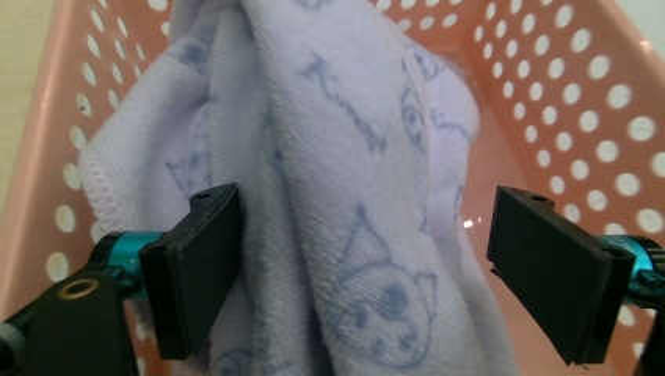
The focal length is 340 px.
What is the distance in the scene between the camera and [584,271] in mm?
66

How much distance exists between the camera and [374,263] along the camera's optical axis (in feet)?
0.237

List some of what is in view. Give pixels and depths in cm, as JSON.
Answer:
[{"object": "lavender towel", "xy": [337, 204], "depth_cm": 7.5}]

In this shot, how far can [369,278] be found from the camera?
0.234 feet

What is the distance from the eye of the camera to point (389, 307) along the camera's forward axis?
2.77 inches

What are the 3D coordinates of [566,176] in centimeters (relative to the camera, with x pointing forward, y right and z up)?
(16.4, 11.3, 0.6)

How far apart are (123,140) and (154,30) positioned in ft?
0.395

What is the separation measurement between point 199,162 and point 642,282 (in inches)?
4.39

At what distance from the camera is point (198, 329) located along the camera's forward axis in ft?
0.231

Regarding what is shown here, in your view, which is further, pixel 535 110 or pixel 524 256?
pixel 535 110

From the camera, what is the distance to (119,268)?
6.9cm

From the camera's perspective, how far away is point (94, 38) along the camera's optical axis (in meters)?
0.141

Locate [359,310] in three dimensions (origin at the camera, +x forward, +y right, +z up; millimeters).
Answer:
(70, 6, -25)

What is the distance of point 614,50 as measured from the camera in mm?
135

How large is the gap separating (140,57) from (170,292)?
16.3 cm

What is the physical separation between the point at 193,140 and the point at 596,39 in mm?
165

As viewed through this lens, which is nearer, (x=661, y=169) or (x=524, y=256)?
(x=524, y=256)

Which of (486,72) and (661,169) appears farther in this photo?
(486,72)
